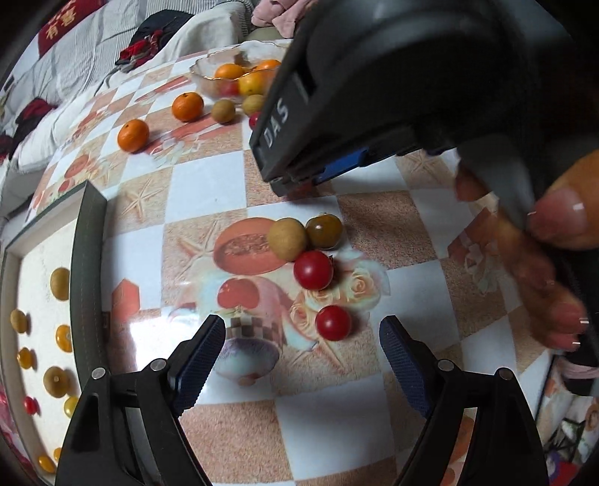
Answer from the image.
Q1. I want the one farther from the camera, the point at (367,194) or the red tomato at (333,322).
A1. The point at (367,194)

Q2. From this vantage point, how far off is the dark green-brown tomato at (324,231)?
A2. 13.5 cm

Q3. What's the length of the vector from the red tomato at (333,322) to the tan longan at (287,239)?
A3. 5.2 cm

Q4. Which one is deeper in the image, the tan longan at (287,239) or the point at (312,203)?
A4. The point at (312,203)

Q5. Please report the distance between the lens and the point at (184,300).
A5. 13.2 cm

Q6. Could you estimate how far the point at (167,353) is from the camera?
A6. 11.8 cm

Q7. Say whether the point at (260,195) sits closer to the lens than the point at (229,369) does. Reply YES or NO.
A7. NO

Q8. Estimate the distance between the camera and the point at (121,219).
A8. 15.3 cm

